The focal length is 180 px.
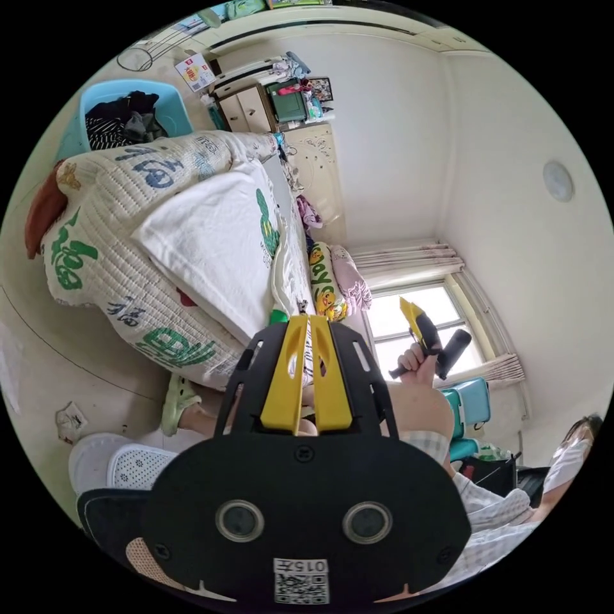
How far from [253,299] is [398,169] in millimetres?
2578

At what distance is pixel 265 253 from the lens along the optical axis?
487 millimetres

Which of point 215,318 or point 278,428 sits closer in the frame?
point 278,428

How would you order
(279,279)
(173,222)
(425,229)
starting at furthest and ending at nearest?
(425,229) > (279,279) > (173,222)

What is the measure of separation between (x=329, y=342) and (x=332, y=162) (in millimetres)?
2359

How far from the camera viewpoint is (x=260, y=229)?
0.468 meters

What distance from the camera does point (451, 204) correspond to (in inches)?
74.36

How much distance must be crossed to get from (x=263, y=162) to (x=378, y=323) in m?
2.099

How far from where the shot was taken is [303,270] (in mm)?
1314

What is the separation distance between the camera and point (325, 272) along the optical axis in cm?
171.5

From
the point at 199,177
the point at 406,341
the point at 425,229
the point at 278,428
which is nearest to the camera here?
the point at 278,428

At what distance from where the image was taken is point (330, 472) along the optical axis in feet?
0.131

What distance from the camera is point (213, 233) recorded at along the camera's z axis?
23.3 cm

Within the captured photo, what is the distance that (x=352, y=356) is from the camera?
8.9 cm

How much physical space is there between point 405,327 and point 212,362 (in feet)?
7.473

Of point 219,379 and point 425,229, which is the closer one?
point 219,379

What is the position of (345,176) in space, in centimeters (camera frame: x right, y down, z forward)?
(45.3, -167.5, 181.6)

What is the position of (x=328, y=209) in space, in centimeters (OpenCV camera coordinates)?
(25.9, -137.2, 215.3)

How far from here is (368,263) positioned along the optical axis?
2.333m

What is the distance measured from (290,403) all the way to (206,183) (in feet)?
1.077

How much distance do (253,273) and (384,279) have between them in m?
2.150

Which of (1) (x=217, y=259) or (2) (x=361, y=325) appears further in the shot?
(2) (x=361, y=325)

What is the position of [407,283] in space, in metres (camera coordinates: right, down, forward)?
(1.415, -0.414, 2.324)
